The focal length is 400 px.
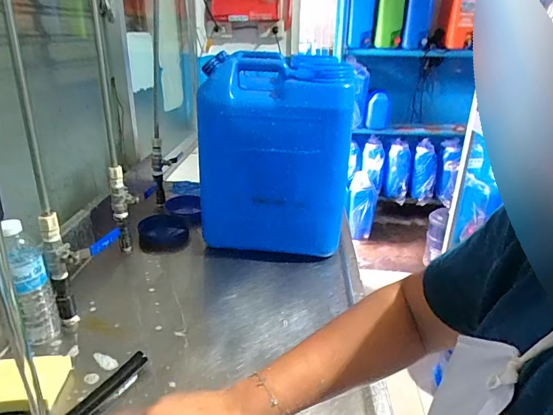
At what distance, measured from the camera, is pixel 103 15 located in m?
1.000

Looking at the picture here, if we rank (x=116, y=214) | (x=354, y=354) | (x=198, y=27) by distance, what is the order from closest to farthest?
(x=354, y=354)
(x=116, y=214)
(x=198, y=27)

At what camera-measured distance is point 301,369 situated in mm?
381

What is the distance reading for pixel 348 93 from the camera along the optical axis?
0.797 meters

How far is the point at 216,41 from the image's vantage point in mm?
1792

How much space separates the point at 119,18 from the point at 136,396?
0.922m

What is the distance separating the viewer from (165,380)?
58.9 centimetres

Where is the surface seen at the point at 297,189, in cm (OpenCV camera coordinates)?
(4.5, -3.8, 84.5)

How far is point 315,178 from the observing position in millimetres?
839

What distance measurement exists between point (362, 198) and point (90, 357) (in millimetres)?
2379

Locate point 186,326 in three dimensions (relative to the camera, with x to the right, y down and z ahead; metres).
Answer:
(-0.156, 0.206, 0.690)

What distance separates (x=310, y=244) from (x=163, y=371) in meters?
0.418

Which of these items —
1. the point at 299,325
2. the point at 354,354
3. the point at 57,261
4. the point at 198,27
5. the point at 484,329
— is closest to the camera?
the point at 484,329

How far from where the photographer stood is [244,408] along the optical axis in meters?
0.353

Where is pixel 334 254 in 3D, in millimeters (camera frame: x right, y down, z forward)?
(131, 108, 904)

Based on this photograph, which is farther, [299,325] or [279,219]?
[279,219]

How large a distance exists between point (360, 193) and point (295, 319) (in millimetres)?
2163

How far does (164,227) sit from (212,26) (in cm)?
110.0

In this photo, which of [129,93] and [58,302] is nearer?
[58,302]

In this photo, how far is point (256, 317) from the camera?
72.9 centimetres

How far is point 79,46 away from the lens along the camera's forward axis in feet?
3.648

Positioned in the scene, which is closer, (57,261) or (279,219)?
(57,261)

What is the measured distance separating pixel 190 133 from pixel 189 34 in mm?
440
